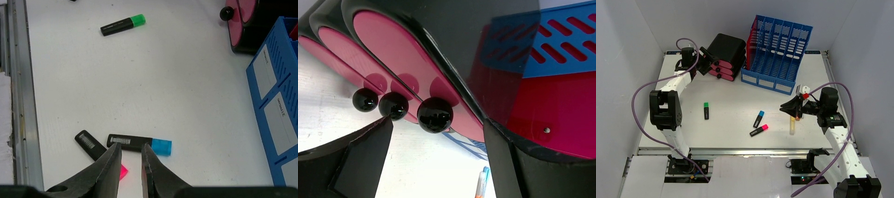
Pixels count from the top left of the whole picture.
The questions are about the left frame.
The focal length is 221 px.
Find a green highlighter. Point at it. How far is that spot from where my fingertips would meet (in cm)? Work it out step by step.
Where the fingertips would meet: at (131, 149), depth ≈ 14.9 cm
Green highlighter: at (123, 23), depth ≈ 49.9 cm
Forward = object depth - fingertip depth = 49.9 - 14.9 = 35.0 cm
Right of the fingertips ≈ -3.2 cm
Down from the fingertips ≈ -24.7 cm
Total distance = sqrt(forward^2 + right^2 + down^2) = sqrt(35.0^2 + (-3.2)^2 + (-24.7)^2) = 43.0 cm
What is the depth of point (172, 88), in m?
0.431
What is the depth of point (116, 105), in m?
0.409
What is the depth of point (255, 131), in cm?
38.8
